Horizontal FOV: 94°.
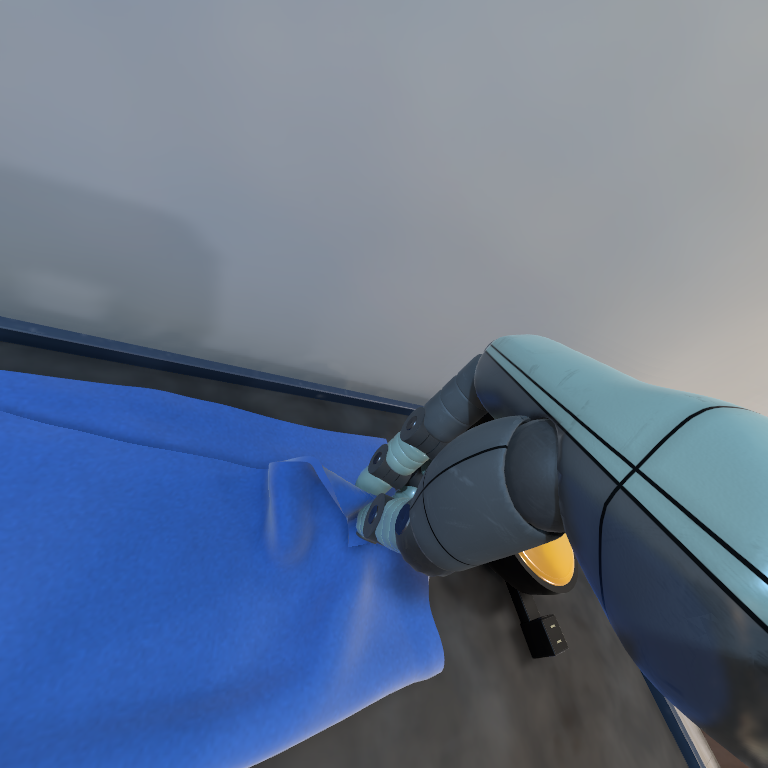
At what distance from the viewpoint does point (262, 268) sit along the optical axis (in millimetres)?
246

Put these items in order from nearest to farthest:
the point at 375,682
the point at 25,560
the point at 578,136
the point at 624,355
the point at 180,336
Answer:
the point at 25,560 → the point at 375,682 → the point at 578,136 → the point at 180,336 → the point at 624,355

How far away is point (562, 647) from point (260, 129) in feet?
1.318

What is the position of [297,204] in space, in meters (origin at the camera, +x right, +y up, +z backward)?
(-0.053, 0.110, -0.217)

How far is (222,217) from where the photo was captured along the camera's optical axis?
0.213 meters

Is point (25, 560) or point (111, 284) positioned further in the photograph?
point (111, 284)

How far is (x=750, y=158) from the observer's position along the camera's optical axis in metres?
0.265

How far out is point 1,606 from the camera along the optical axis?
0.133 meters

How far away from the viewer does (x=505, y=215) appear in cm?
25.6

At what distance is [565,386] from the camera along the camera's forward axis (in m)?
0.091

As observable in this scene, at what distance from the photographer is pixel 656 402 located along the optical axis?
0.070 metres

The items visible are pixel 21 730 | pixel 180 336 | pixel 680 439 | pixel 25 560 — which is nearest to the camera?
pixel 680 439

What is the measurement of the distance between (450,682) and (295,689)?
4.77 inches

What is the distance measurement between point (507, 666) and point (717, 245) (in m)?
0.415

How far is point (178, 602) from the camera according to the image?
0.164m

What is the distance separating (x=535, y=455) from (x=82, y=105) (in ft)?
0.775

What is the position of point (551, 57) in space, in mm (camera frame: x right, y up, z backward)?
(88, 171, -185)

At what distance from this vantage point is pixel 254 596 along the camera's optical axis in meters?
0.184

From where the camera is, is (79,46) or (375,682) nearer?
(79,46)

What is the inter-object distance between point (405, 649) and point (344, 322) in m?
0.234

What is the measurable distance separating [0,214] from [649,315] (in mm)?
554

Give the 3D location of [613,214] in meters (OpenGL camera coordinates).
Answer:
(0.180, 0.133, -0.278)
